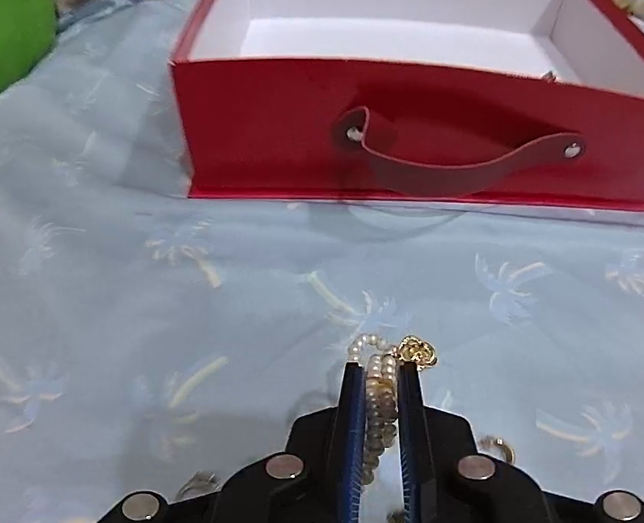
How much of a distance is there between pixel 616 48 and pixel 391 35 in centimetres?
20.6

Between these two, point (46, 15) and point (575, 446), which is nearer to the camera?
point (575, 446)

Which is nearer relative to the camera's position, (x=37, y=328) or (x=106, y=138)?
(x=37, y=328)

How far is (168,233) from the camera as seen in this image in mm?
255

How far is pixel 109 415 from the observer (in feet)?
0.603

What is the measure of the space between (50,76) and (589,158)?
1.488ft

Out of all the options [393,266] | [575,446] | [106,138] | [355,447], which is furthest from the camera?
[106,138]

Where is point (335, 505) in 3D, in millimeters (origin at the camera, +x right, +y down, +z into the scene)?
(1, 42, 74)

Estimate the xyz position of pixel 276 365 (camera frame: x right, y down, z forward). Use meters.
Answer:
(-0.021, 0.046, 0.204)

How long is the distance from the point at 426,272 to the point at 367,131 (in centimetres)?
7.9

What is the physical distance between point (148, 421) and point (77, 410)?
3.6 centimetres

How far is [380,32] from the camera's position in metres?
0.408

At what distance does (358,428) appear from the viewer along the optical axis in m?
0.095

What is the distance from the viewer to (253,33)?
0.405m

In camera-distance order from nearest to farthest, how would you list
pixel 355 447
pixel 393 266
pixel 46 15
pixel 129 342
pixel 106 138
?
pixel 355 447, pixel 129 342, pixel 393 266, pixel 106 138, pixel 46 15

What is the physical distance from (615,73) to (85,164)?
422 mm

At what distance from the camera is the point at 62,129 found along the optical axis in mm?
324

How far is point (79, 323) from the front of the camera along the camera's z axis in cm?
21.4

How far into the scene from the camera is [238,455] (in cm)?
17.6

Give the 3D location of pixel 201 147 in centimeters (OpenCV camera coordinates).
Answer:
(-6.8, -6.3, 25.3)

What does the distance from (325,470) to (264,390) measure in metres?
0.119

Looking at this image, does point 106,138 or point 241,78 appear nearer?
point 241,78

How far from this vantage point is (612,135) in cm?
23.5
